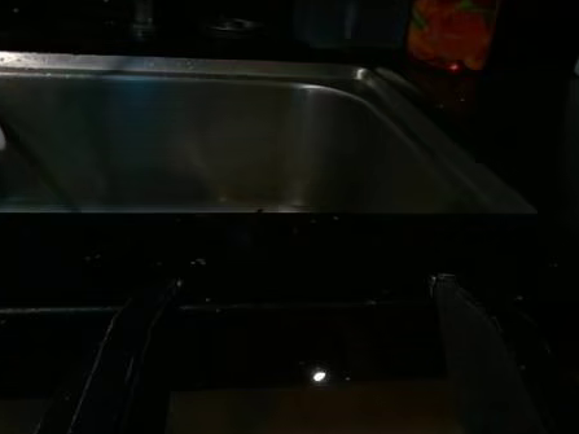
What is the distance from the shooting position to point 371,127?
21.92 inches

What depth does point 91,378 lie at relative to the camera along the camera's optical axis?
0.241 feet

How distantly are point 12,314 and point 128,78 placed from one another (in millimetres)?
462

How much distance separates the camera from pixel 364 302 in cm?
21.2

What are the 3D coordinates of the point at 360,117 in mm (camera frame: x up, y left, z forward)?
(110, -76, 580)

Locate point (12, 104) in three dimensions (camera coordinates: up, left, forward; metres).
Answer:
(0.129, 0.317, 0.585)

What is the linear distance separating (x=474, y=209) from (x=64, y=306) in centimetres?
27.3

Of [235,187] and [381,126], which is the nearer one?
[381,126]

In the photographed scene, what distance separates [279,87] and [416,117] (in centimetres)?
19.2

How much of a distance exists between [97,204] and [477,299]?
638 mm

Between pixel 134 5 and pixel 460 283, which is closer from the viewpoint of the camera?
pixel 460 283

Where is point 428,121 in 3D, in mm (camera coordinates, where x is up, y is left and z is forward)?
(88, -125, 485)

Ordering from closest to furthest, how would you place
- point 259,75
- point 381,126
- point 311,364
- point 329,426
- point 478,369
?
point 478,369
point 311,364
point 329,426
point 381,126
point 259,75

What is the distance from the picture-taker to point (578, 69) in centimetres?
63.0

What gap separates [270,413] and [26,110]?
0.487m

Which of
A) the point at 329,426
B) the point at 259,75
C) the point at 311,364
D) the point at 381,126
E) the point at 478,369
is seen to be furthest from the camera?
the point at 259,75

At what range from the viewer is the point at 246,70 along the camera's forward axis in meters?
0.631

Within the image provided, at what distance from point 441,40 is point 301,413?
1.477ft

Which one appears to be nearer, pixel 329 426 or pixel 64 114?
pixel 329 426

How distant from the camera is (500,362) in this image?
0.084 metres

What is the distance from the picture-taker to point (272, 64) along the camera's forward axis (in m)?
0.640

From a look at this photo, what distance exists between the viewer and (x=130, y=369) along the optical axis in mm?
75

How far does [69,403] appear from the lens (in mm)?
70
